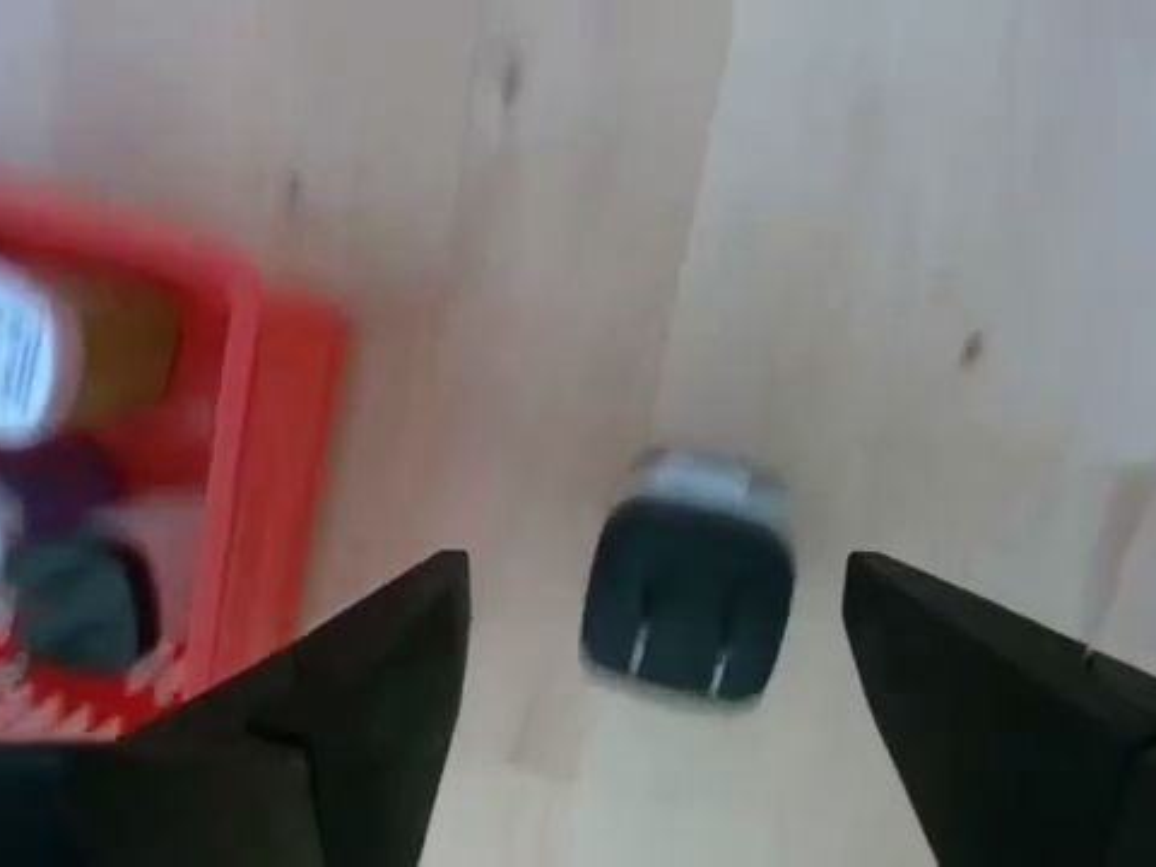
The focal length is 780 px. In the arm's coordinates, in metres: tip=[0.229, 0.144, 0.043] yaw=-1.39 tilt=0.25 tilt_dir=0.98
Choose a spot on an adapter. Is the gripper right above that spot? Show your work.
Adapter: pixel (687, 600)
Where the gripper would land: (662, 558)
Offset right in the image: about 0.004 m
Offset up in the image: about -0.007 m
Image right, in the arm's axes = (cos(yaw), sin(yaw)) = (cos(-1.39), sin(-1.39)) = (0.180, -0.984)
Image up, in the arm's axes = (-sin(yaw), cos(yaw)) = (0.984, 0.180)
Move = offset right * image right + offset up * image up = 0.004 * (0.180, -0.984) + (-0.007) * (0.984, 0.180) = (-0.006, -0.005) m
Goal = tip + move = (0.229, 0.144) + (-0.006, -0.005) = (0.223, 0.139) m
Distance to move = sqrt((-0.006)^2 + (-0.005)^2) = 0.008 m
Lined up (within 0.02 m)? 0.008 < 0.02, so yes
